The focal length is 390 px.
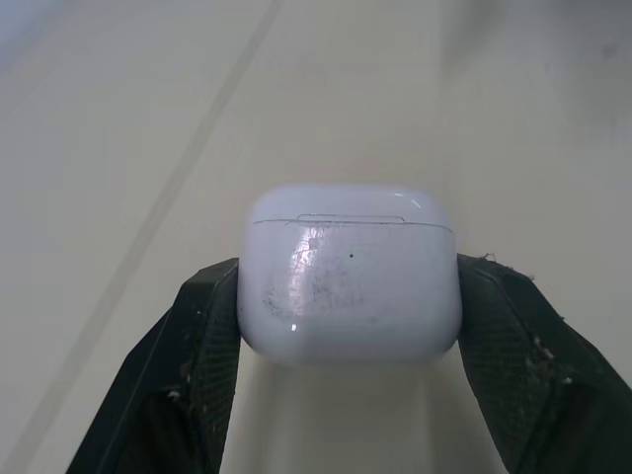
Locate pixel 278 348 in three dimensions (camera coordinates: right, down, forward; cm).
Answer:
(-0.7, 2.3, 7.9)

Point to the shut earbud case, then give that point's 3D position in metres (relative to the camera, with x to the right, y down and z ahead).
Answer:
(351, 281), at (0.007, 0.009, 0.077)

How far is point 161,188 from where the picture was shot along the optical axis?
22.6 centimetres

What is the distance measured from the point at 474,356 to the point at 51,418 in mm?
163

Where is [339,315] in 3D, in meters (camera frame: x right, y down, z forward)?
(0.005, 0.015, 0.076)

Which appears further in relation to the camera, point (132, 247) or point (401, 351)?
point (132, 247)

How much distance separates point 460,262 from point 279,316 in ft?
0.143

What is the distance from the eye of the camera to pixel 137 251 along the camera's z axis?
19.9 cm

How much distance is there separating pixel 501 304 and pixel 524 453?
2.5 centimetres

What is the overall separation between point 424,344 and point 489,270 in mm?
20

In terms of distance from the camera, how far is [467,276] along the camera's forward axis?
0.279 ft

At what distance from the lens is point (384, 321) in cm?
7.6

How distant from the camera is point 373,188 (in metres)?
0.090

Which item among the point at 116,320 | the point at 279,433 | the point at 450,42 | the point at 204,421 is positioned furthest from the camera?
the point at 450,42

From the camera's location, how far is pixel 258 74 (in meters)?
0.265

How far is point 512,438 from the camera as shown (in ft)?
0.223

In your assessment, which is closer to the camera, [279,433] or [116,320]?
[279,433]

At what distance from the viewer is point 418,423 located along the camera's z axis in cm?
9.1
